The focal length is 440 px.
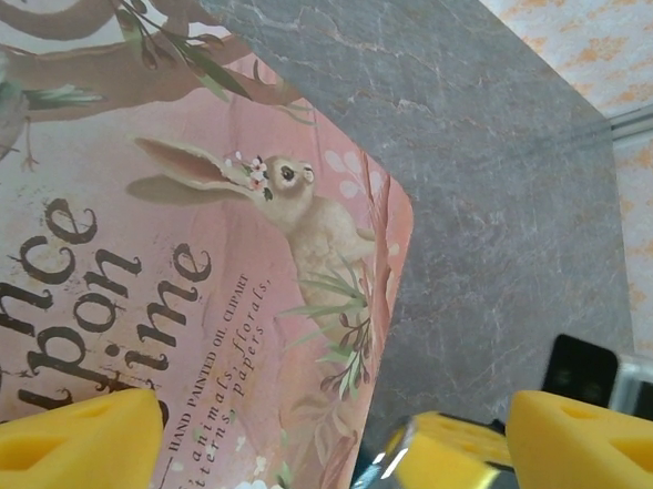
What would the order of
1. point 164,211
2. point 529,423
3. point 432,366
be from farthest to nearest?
1. point 432,366
2. point 164,211
3. point 529,423

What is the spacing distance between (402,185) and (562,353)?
0.144 metres

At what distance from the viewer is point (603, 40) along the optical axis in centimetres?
51.3

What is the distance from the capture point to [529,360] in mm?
384

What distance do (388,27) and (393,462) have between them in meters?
0.285

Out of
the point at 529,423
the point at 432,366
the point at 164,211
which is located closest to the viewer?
the point at 529,423

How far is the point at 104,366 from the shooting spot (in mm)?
91

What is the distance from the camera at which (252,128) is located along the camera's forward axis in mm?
123

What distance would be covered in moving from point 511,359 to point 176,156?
0.342 metres

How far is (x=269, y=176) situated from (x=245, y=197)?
1.1 cm

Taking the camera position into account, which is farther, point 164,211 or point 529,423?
point 164,211

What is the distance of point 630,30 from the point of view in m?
0.497

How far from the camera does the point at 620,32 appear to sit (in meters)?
0.501

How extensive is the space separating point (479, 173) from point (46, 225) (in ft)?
1.128

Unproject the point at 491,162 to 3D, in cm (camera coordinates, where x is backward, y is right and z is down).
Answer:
(-38.8, 14.7, -7.3)

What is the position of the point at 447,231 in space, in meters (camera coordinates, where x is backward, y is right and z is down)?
(-0.329, 0.091, -0.010)

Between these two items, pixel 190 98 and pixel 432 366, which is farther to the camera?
pixel 432 366

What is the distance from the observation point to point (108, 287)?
0.094 metres

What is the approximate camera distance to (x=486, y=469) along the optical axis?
158 mm

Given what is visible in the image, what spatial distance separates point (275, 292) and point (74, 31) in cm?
7.8

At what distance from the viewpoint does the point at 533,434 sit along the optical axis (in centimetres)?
8.3

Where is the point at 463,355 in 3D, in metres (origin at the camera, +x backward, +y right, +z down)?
(-0.321, 0.102, 0.082)
